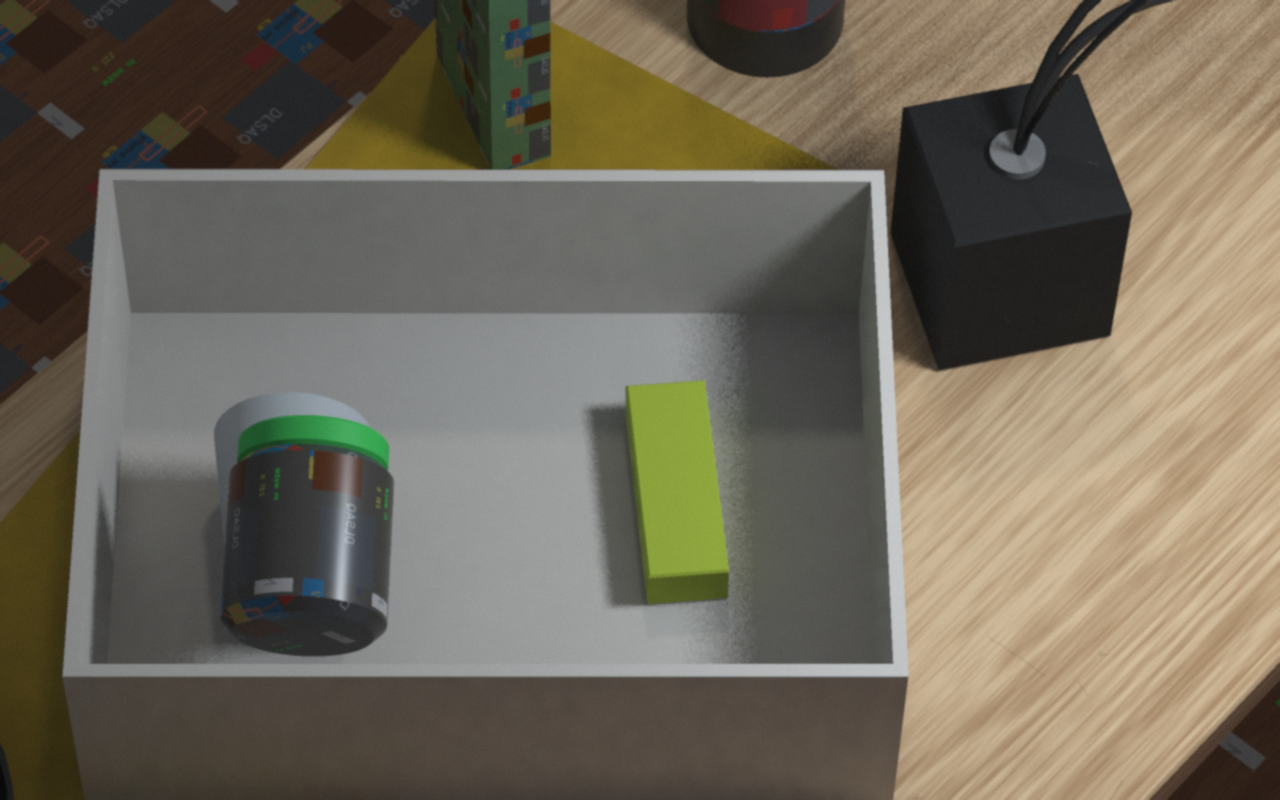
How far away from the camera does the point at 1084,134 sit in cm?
233.9

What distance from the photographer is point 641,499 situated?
2307 millimetres

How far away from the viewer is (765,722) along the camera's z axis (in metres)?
2.181

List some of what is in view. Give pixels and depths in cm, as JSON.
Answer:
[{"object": "jar", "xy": [308, 537], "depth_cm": 215.4}]

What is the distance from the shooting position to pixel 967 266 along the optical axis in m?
2.316

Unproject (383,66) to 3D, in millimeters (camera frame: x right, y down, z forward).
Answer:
(-206, -268, 3637)

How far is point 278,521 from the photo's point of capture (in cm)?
215.9

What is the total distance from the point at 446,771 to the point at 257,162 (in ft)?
4.683

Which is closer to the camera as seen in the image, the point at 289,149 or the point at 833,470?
the point at 833,470

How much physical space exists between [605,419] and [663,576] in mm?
120

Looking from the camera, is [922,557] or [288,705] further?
[922,557]

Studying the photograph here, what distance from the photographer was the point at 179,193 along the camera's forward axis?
231.4cm

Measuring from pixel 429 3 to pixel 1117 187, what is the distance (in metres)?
1.432

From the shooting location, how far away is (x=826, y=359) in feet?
7.843

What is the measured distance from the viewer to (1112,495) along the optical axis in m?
2.350

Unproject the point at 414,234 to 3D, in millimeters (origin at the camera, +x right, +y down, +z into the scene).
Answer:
(-117, -86, 2345)

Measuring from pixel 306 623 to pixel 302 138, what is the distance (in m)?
1.470

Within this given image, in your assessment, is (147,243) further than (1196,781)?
No
